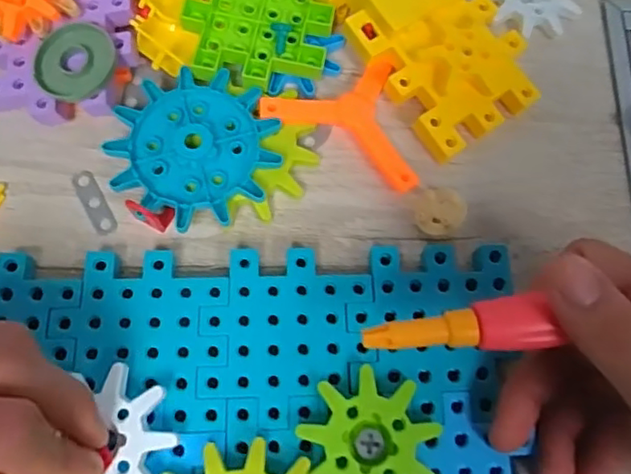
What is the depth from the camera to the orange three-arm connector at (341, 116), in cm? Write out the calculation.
Edges: (258, 102), (392, 72)
True size across the line of sight ≈ 6.5 cm
Size in pixels = √((392 − 258)² + (102 − 72)²) = 137 px
Focal length ≈ 610 px
Depth = focal length × true size / size in pixels = 610 × 6.5 / 137 = 28.9 cm
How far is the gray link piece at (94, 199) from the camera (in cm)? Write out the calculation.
Edges: (79, 172), (110, 233)
True size across the line of sight ≈ 3.1 cm
Size in pixels = √((110 − 79)² + (233 − 172)²) = 68 px
Depth = focal length × true size / size in pixels = 610 × 3.1 / 68 = 27.8 cm
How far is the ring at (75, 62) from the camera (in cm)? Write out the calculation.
Edges: (33, 62), (117, 62)
True size across the line of sight ≈ 3.8 cm
Size in pixels = 117 − 33 = 84 px
Depth = focal length × true size / size in pixels = 610 × 3.8 / 84 = 27.6 cm
